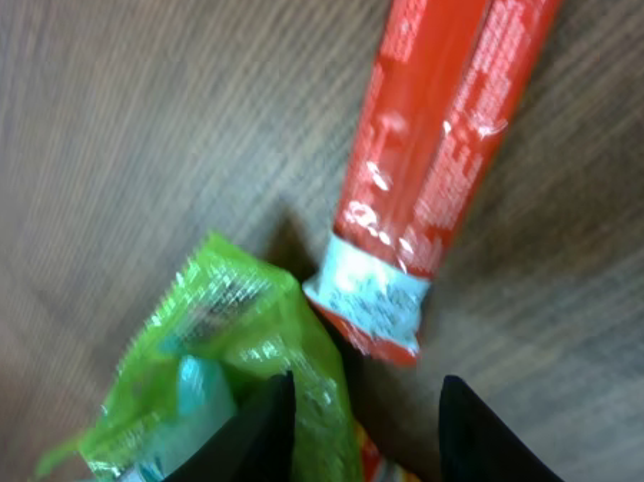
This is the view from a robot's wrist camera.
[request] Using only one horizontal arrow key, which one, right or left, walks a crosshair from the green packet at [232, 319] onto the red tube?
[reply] right
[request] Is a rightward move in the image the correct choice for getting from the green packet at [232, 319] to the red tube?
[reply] yes
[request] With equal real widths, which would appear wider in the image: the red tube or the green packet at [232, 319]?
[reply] the red tube
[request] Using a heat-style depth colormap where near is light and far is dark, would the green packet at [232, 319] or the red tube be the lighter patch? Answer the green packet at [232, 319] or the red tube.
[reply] the red tube
